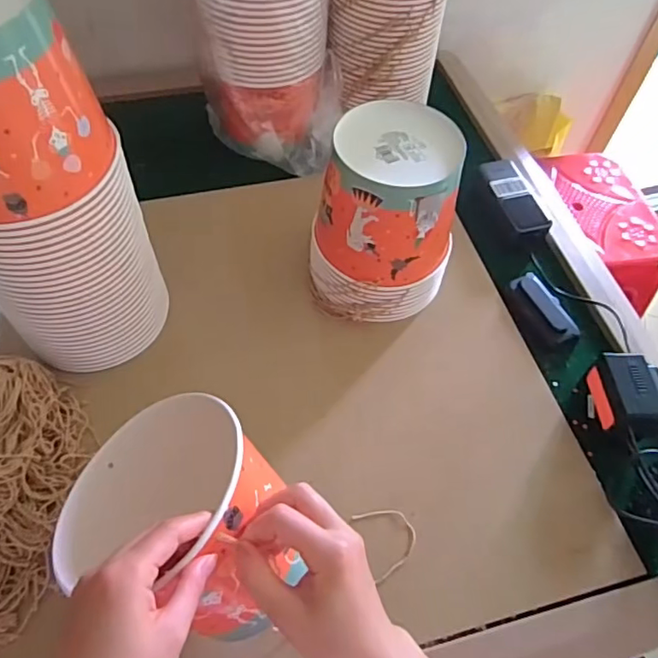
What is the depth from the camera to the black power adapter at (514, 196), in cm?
76.4
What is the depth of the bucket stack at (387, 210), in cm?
61.0
